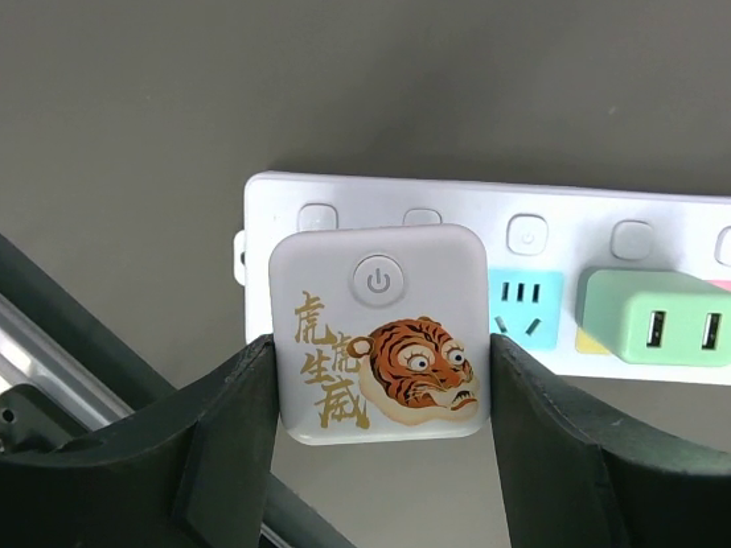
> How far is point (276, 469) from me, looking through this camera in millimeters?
266 mm from the camera.
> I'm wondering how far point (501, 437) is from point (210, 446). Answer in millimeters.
Close to 73 mm.
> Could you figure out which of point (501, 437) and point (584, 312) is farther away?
Point (584, 312) is the farther one.
